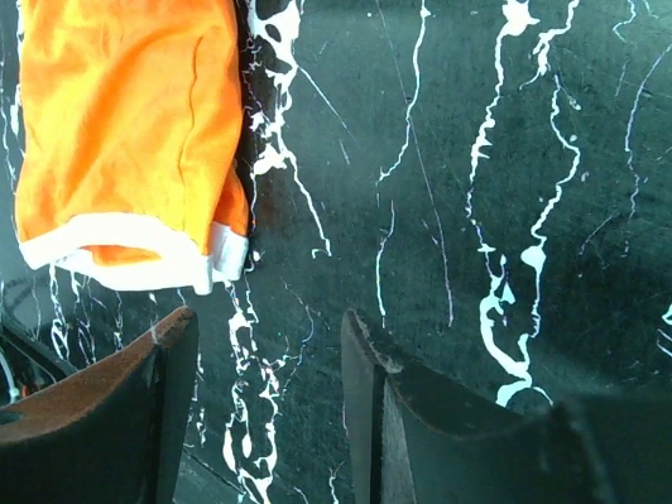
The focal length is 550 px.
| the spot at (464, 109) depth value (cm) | 17.3 |
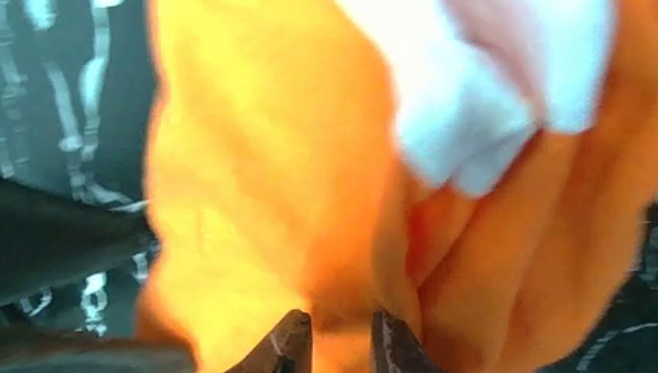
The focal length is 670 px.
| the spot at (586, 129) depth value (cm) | 10.6 |
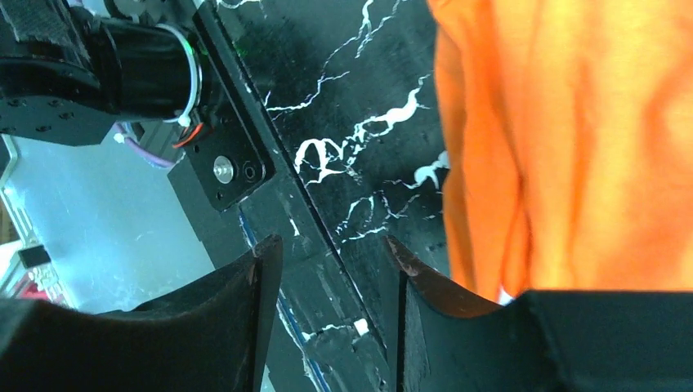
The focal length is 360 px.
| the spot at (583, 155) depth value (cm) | 12.1 |
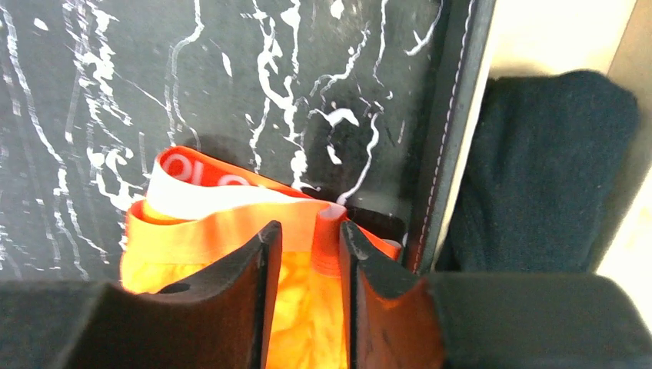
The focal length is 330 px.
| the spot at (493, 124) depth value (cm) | 11.1 |
